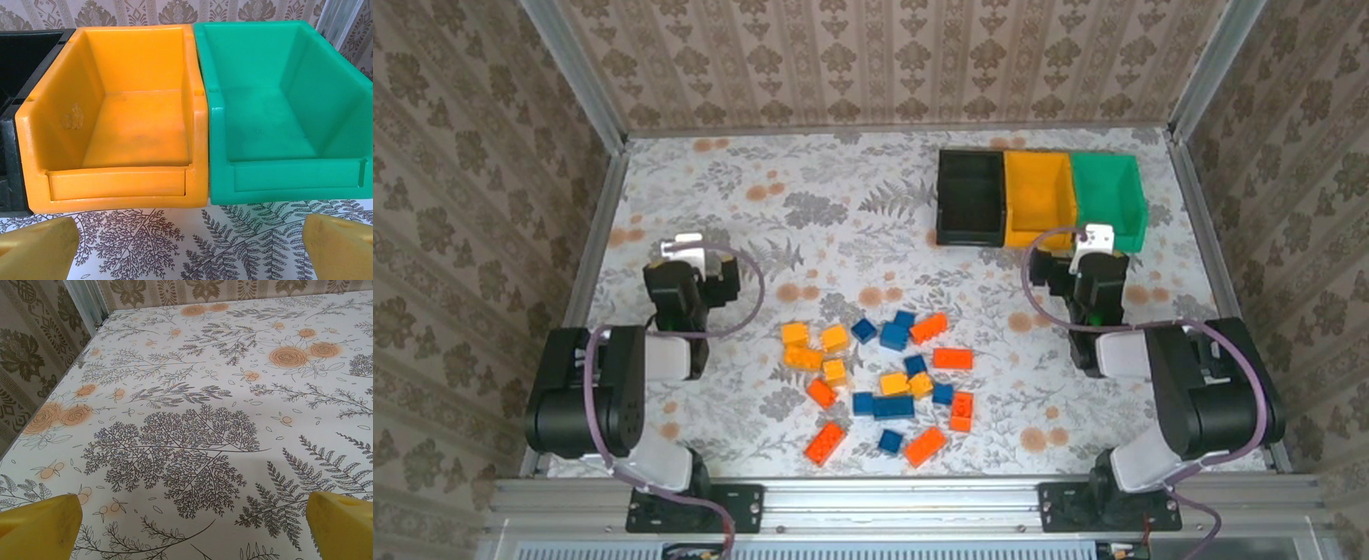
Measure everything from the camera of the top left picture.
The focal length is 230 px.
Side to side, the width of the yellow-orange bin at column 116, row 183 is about twelve centimetres.
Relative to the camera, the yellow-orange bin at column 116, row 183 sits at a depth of fifteen centimetres.
